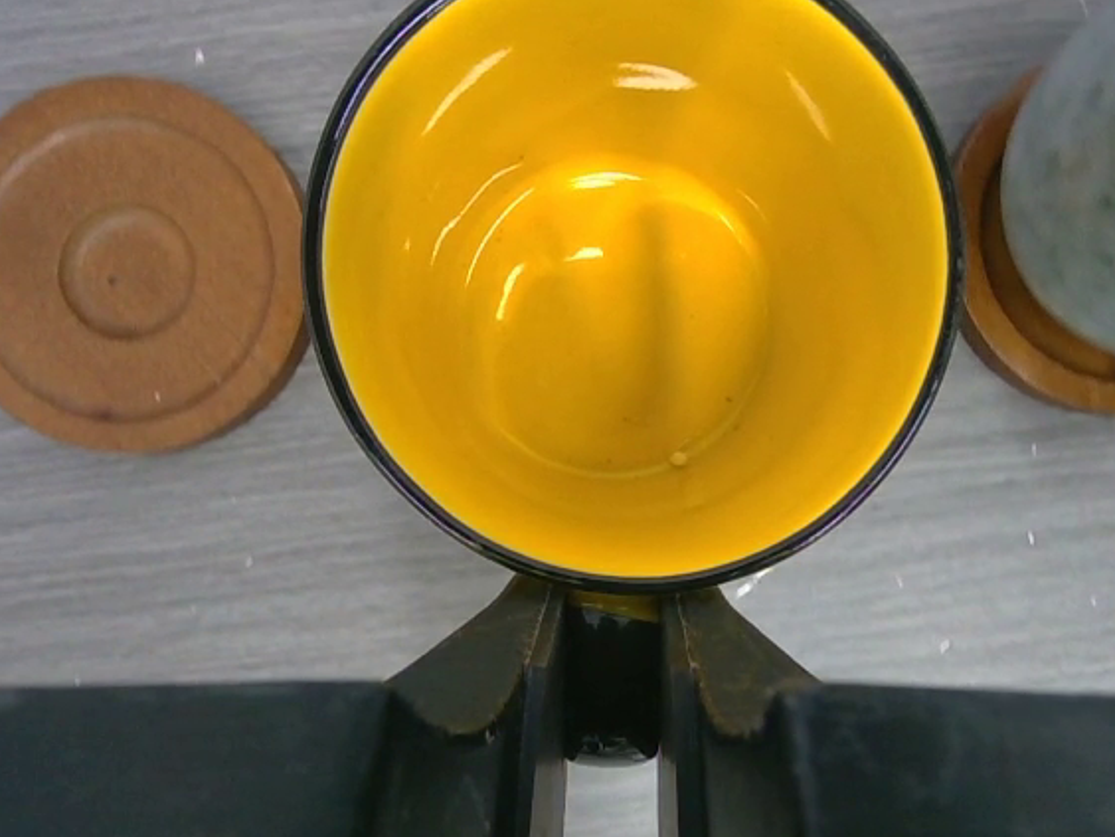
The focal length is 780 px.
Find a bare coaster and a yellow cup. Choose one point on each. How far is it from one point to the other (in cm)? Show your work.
Bare coaster: at (135, 260), depth ≈ 22.8 cm
Yellow cup: at (629, 287), depth ≈ 13.0 cm
Difference in the image plane ≈ 14.9 cm
Depth difference = 22.8 - 13.0 = 9.8 cm
Total distance = √(difference in the image plane² + depth difference²) = √(14.9² + 9.8²) = 17.8 cm
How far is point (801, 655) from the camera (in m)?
0.24
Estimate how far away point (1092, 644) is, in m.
0.24
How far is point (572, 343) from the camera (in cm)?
12.9
